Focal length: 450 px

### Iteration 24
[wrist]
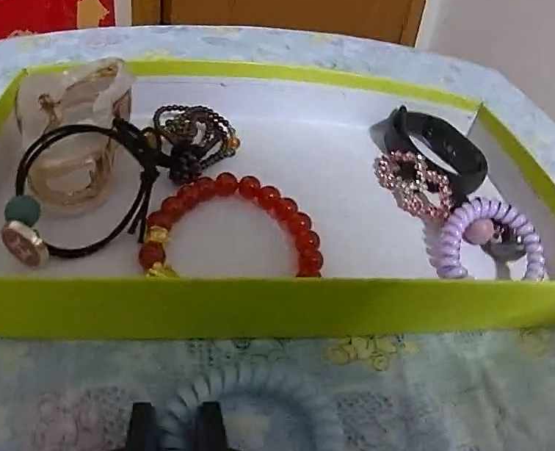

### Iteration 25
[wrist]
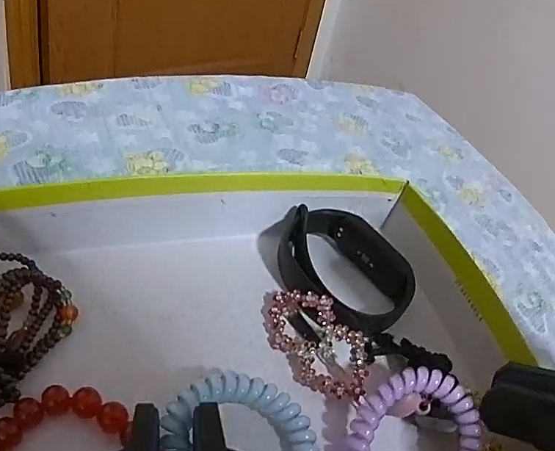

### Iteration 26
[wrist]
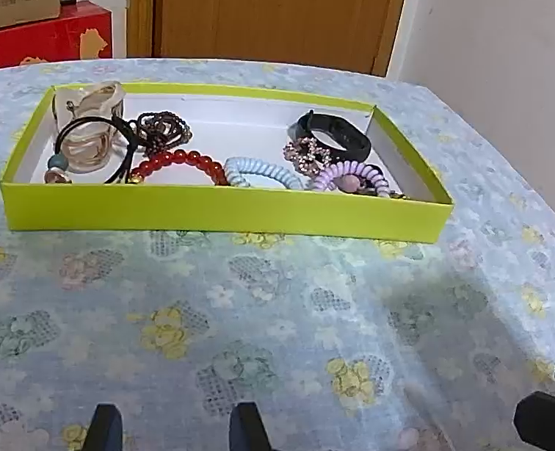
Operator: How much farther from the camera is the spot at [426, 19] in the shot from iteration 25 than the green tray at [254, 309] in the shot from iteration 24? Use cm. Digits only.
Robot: 101.9
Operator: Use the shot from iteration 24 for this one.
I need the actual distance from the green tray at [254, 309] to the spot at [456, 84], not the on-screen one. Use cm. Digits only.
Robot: 35.2
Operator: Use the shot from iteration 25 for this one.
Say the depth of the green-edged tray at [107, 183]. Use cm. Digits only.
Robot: 16.8
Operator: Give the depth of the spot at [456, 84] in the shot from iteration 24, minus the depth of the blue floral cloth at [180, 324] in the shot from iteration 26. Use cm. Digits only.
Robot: 18.5
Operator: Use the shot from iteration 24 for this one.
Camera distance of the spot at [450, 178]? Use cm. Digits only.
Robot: 22.1
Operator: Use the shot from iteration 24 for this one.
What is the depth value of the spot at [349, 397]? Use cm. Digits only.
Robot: 13.7
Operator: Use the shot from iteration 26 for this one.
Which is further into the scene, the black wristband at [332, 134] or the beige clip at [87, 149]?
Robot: black wristband
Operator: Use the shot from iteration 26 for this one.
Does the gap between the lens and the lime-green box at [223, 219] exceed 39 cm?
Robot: No.
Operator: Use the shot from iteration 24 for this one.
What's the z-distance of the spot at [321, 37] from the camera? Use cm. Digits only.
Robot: 39.9
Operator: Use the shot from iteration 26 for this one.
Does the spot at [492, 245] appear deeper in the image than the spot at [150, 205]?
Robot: Yes.
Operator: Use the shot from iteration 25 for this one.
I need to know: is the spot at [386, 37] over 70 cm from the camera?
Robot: Yes.
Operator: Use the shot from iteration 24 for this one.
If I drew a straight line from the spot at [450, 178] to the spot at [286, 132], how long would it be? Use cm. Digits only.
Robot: 9.0
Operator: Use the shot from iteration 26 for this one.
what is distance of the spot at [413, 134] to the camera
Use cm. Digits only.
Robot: 45.2
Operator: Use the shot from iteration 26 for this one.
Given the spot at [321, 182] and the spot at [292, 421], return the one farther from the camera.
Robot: spot at [321, 182]
